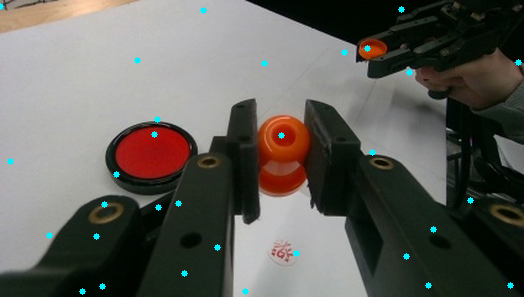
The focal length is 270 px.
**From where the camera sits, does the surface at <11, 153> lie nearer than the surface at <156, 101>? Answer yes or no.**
yes

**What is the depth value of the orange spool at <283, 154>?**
about 0.097 metres

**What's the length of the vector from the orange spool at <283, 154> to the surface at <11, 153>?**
about 0.221 metres

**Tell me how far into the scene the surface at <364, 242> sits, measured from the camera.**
about 0.073 metres

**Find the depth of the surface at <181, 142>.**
about 0.226 metres

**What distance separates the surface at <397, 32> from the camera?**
about 0.288 metres

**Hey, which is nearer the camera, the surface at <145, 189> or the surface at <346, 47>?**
the surface at <145, 189>

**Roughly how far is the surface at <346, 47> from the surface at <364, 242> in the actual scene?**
about 0.457 metres

